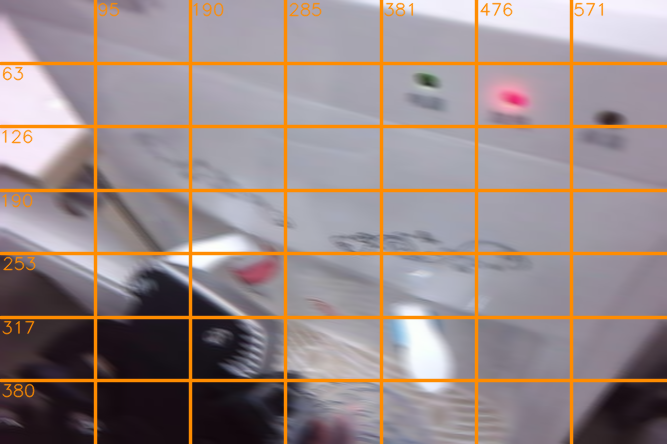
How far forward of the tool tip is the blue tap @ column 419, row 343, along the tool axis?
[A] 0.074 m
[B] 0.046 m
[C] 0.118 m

C

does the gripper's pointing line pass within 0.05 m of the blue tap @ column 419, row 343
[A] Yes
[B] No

B

